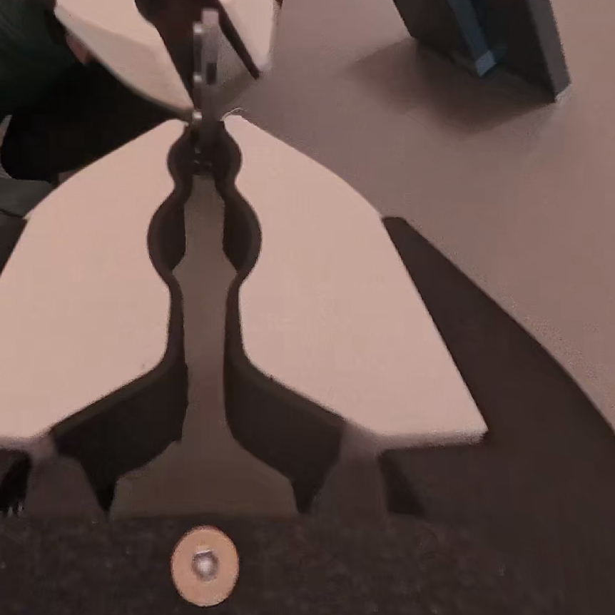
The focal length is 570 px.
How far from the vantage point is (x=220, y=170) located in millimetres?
116

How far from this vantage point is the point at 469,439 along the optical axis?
0.241ft

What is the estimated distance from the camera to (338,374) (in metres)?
0.08

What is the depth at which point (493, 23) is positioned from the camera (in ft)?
0.73

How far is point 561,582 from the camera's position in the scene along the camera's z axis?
0.07 meters

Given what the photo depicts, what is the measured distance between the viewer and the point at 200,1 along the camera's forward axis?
8.09 inches

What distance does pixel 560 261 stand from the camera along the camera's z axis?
220 millimetres

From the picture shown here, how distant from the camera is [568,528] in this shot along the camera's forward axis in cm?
6.8

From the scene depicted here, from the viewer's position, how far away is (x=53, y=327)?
74 mm
